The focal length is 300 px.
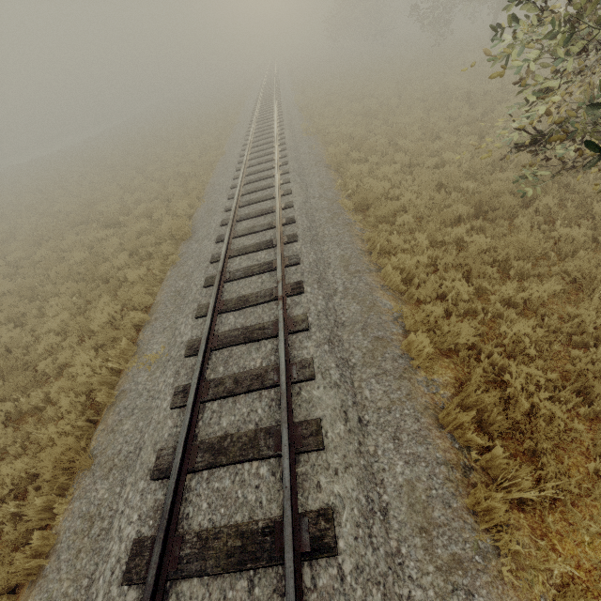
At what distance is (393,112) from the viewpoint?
16.0m

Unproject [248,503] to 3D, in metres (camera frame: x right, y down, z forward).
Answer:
(-0.65, 2.53, 3.73)

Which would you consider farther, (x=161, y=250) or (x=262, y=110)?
(x=262, y=110)

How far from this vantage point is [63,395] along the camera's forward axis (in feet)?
20.7

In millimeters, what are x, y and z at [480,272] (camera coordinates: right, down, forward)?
(3693, -569, 6172)

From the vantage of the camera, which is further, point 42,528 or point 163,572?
point 42,528

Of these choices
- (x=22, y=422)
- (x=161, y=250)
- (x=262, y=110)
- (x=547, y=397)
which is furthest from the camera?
(x=262, y=110)

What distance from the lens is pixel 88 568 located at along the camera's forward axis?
3777 millimetres

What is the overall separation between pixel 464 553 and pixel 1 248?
2086cm

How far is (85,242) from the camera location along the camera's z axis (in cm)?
1231

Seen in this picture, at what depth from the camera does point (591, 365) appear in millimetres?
4277

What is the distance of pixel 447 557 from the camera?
3.07 meters

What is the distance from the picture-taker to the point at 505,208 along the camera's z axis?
24.8ft

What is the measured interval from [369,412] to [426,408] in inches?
31.9

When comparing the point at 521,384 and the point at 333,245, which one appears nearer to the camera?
the point at 521,384

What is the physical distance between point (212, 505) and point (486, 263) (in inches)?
264

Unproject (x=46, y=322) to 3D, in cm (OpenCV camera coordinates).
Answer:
(-728, 63, 862)

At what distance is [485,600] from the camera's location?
9.21 ft

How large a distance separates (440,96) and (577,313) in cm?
1535

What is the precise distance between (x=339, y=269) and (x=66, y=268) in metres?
10.0

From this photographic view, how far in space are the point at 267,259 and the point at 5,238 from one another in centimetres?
1754

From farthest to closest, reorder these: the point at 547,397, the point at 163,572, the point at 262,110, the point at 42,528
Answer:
the point at 262,110, the point at 42,528, the point at 547,397, the point at 163,572
